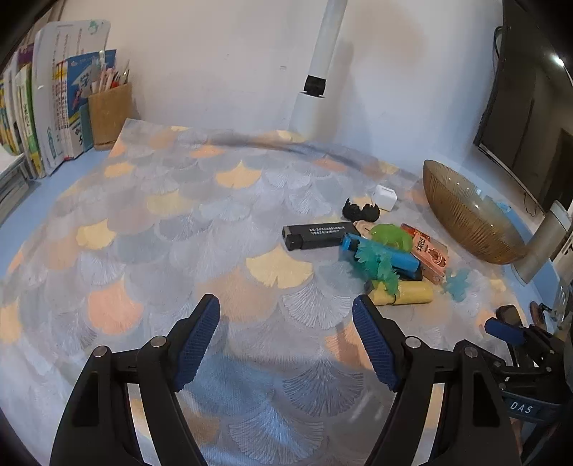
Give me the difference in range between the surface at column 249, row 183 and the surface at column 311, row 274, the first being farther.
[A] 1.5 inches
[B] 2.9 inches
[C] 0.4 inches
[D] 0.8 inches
[B]
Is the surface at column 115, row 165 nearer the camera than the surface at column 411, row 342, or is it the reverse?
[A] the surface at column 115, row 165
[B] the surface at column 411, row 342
[B]
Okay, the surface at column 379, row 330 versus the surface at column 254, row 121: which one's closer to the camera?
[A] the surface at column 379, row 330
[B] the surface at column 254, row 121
[A]
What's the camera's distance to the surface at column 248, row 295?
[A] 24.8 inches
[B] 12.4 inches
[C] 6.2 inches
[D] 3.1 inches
[C]
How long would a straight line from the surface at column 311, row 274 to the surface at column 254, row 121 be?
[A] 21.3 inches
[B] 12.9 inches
[B]
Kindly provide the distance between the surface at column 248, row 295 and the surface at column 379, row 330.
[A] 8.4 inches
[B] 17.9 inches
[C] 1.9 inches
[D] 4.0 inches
[D]
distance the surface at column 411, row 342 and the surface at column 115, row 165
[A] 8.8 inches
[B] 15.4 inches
[B]
